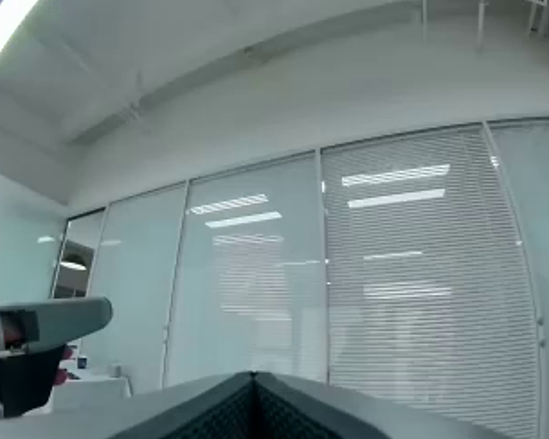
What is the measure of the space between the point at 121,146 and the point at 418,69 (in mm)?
3180

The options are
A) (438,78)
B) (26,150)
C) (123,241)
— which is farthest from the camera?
(26,150)

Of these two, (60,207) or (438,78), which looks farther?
(60,207)

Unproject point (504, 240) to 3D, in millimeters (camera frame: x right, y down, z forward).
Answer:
(1223, 85, 1201)

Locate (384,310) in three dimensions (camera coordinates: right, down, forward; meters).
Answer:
(0.579, 0.467, 1.319)

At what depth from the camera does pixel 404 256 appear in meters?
1.391

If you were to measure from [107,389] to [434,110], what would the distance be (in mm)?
2973

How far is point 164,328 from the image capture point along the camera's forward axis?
175.4cm

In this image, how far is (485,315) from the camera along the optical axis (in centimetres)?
110.6

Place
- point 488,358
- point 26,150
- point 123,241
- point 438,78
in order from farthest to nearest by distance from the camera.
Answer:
point 26,150 > point 123,241 > point 438,78 > point 488,358

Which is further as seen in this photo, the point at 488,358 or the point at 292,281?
the point at 292,281

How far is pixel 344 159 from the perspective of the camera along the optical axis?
1778mm

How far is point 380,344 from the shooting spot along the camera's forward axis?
49.46 inches

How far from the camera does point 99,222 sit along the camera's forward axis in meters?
2.698

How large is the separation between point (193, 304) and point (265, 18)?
7.551 ft

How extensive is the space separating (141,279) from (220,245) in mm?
783

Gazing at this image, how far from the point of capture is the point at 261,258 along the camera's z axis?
171.2 cm

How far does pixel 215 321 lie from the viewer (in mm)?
1651

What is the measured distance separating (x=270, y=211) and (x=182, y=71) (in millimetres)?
1695

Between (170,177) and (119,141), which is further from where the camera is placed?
(119,141)

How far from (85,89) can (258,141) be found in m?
2.310

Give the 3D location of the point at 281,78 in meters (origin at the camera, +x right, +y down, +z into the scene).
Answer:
(0.071, -1.269, 2.316)

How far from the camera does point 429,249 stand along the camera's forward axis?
53.22 inches
